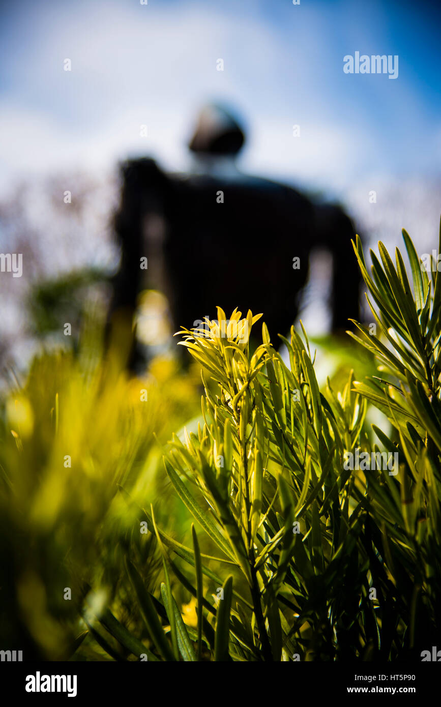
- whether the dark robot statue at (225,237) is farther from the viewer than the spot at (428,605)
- yes
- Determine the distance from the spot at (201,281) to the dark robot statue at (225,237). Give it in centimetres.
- They're about 52 centimetres apart.
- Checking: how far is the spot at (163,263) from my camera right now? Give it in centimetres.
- 460 centimetres from the camera.
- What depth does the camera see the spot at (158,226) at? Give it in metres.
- The spot at (158,226) sits about 4.54 metres away.
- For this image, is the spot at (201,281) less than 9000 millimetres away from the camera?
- yes
